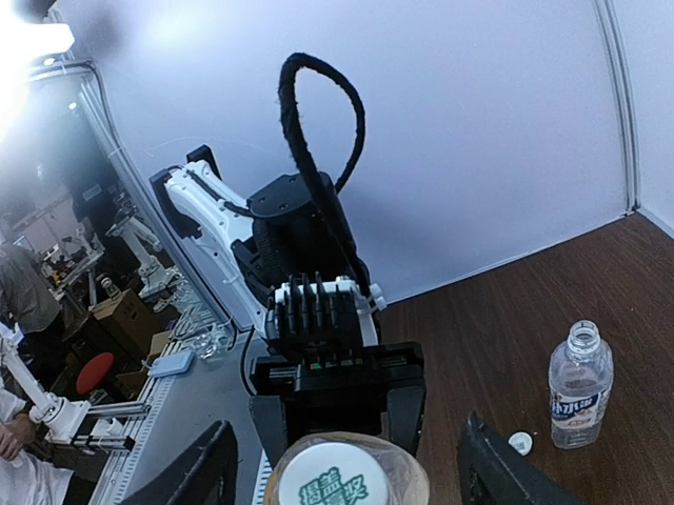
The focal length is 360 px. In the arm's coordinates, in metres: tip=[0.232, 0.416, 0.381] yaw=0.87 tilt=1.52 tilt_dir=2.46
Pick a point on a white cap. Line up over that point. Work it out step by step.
White cap: at (326, 468)
Where the gripper would land: below the picture
Gap right in the picture ~ -0.004 m
Gap up in the picture ~ -0.011 m (measured in the arm's xy plane; from this camera angle, the point appears above the landing spot)
Picture right, in the arm's axes = (cos(yaw), sin(yaw)) = (cos(0.87), sin(0.87)) = (0.645, 0.764)
Picture up, in the arm's axes = (-sin(yaw), cos(yaw)) = (-0.764, 0.645)
Move = gap right * picture right + gap up * picture up = -0.004 * (0.645, 0.764) + (-0.011) * (-0.764, 0.645) = (0.006, -0.010) m
Goal = tip + move = (0.232, 0.416) + (0.006, -0.010) = (0.238, 0.406) m
Length of the move = sqrt(0.006**2 + (-0.010)**2) = 0.012 m
Lined up before moving (within 0.02 m)? 0.012 < 0.02, so yes
